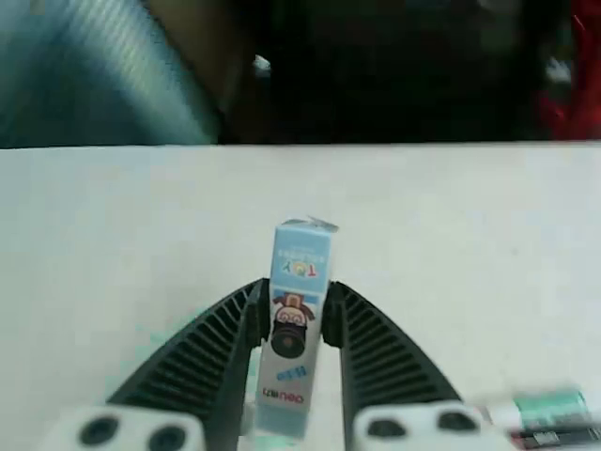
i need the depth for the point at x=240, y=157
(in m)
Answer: 0.491 m
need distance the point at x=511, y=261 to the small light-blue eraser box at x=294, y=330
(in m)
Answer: 0.304 m
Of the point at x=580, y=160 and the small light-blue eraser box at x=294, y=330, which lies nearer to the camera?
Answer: the small light-blue eraser box at x=294, y=330
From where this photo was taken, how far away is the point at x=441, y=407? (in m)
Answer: 0.079 m
